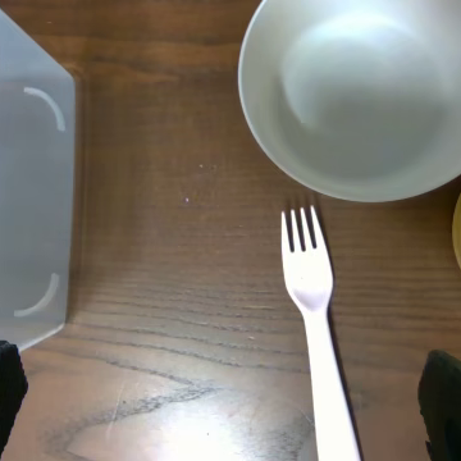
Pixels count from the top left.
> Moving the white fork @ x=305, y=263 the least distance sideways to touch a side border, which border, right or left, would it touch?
right
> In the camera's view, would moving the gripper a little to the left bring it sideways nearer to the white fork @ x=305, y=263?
no
